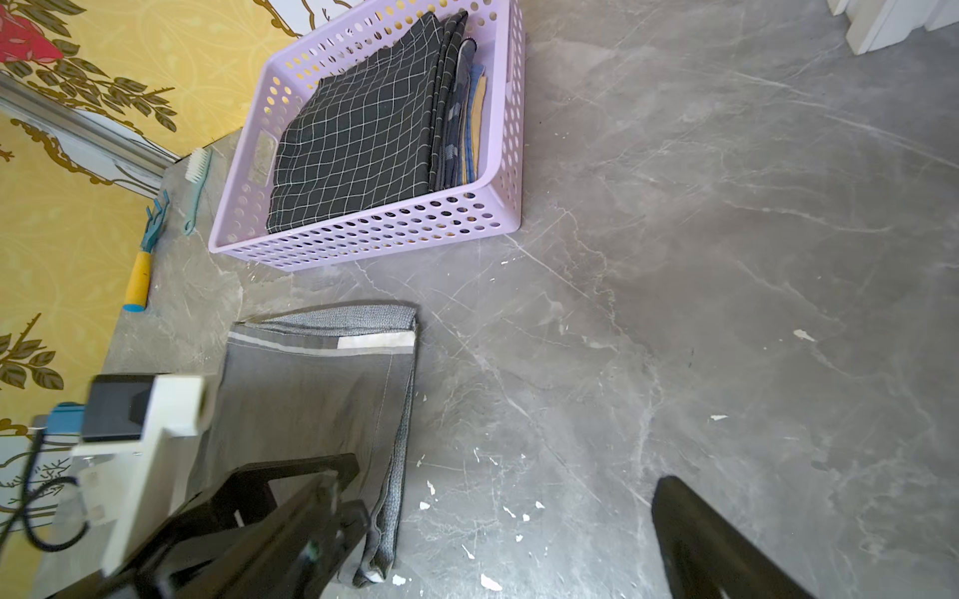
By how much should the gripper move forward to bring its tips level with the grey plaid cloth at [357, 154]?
306 millimetres
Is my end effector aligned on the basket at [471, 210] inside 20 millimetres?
No
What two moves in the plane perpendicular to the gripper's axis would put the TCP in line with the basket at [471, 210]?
14 millimetres to the left, then 28 millimetres up
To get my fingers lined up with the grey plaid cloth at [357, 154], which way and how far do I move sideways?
135 millimetres to the left
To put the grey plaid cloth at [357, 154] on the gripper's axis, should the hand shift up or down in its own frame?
Up
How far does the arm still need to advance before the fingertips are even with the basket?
205 millimetres
